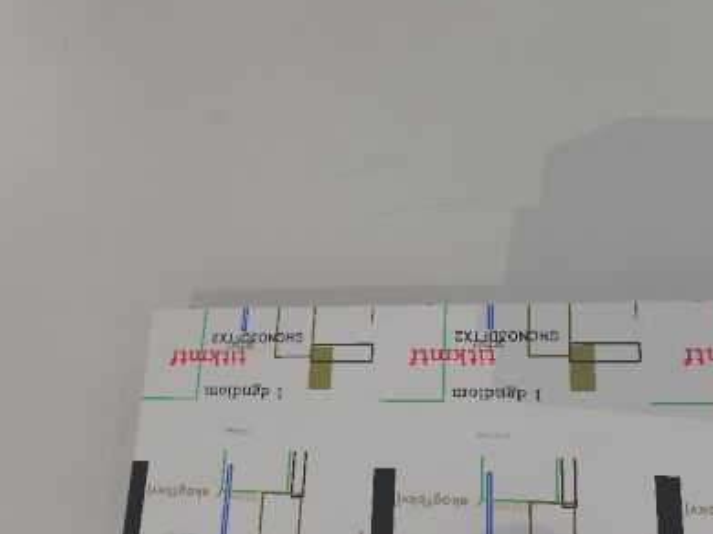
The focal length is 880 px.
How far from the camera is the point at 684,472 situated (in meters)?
0.230

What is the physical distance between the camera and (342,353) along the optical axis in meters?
0.261

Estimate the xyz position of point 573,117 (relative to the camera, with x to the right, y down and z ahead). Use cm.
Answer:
(7.3, -5.0, 30.4)

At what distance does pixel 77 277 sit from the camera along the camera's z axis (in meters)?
0.316

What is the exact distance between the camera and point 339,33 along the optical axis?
33.6 centimetres

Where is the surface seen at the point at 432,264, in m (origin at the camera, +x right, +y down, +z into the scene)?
(0.025, -0.001, 0.292)

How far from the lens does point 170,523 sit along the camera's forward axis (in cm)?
25.0

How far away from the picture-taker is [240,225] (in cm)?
31.1

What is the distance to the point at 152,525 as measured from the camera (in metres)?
0.251

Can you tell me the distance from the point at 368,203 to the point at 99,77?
0.126 metres

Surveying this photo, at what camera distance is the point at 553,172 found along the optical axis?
297mm

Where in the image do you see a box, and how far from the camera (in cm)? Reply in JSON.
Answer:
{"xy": [545, 480], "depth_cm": 23.6}
